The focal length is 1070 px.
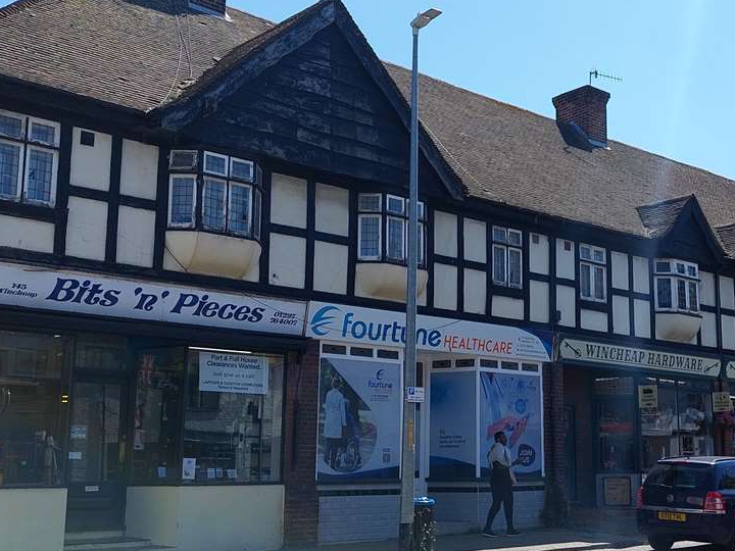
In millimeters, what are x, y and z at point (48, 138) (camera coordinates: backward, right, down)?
(-16796, -4771, -2077)

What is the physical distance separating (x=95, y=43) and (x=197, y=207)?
3620 mm

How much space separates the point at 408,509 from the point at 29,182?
297 inches

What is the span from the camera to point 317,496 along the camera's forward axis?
18.9 m

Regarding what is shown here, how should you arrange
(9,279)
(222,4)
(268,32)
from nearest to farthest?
1. (9,279)
2. (268,32)
3. (222,4)

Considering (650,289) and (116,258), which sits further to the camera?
(650,289)

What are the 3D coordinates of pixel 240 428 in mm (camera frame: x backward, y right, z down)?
(-18382, -2109, 2568)

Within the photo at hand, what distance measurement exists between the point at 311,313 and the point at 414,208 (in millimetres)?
2952

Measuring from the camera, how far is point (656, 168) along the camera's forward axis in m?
32.2

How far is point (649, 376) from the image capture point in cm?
2543

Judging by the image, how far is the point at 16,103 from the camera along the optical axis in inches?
648

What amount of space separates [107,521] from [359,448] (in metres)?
4.54

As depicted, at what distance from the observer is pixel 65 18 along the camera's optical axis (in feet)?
63.0

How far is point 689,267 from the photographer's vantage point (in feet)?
87.5

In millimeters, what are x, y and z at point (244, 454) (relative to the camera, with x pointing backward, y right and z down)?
(-18361, -2039, 3012)

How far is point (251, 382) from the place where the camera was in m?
18.5

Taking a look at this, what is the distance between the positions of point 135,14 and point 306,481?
941 centimetres

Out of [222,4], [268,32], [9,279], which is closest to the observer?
[9,279]

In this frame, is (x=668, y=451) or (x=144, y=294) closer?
(x=144, y=294)

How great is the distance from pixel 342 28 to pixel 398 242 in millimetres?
4138

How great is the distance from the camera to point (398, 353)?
20599 millimetres

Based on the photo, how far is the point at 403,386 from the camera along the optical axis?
18459 mm

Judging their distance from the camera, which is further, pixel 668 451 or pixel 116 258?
pixel 668 451
